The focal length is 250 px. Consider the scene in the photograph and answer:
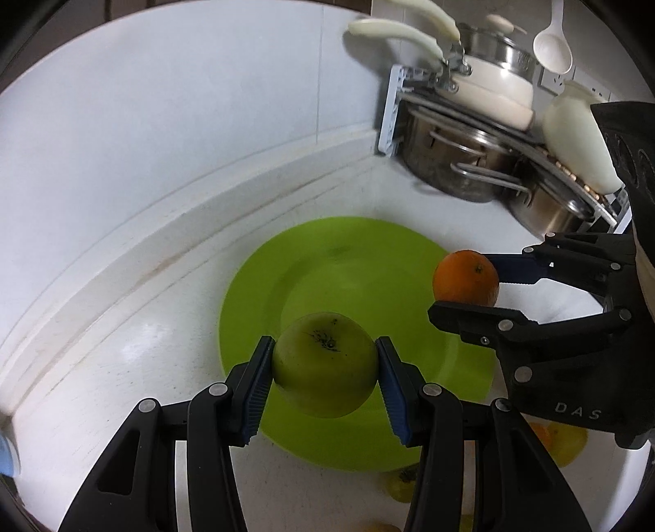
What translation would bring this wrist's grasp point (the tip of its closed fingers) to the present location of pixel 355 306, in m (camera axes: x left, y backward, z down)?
(-0.025, -0.074, -0.011)

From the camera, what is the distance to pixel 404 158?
371 millimetres

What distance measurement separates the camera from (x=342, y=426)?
0.458 ft

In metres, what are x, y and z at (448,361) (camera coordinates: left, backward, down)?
(-0.097, -0.172, 0.066)

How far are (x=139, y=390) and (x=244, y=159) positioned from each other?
250 millimetres

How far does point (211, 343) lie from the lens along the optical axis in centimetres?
18.2

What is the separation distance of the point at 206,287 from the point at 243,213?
0.10 meters

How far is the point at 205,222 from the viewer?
0.24 m

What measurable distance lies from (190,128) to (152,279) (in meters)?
0.15

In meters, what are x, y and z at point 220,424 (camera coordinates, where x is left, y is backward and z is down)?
(0.032, -0.062, 0.045)

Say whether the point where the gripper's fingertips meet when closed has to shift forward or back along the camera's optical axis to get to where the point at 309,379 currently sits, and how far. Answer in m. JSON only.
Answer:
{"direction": "back", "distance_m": 0.041}

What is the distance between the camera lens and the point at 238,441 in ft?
0.20

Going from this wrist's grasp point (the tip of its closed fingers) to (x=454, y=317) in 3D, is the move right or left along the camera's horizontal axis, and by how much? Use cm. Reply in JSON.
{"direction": "right", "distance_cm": 6.6}

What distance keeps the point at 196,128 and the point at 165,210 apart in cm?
8.5

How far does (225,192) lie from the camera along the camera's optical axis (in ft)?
0.78

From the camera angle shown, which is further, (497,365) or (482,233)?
(482,233)

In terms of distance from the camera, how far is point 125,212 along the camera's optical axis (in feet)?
0.57

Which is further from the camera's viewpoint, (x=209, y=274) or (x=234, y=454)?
(x=209, y=274)

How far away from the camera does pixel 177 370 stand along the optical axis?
0.540ft

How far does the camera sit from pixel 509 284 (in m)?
0.23

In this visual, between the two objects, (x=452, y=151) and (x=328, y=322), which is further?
(x=452, y=151)

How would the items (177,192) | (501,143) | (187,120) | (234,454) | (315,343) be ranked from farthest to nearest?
(501,143) > (177,192) > (187,120) > (234,454) > (315,343)

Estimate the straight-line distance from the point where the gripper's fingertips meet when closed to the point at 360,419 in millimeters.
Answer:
65

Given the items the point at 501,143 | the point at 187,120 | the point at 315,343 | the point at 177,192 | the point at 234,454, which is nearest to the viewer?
the point at 315,343

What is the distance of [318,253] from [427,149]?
238 millimetres

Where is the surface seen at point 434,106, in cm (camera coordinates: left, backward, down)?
(-15.2, -26.4, -23.5)

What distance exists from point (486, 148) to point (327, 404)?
35.0 centimetres
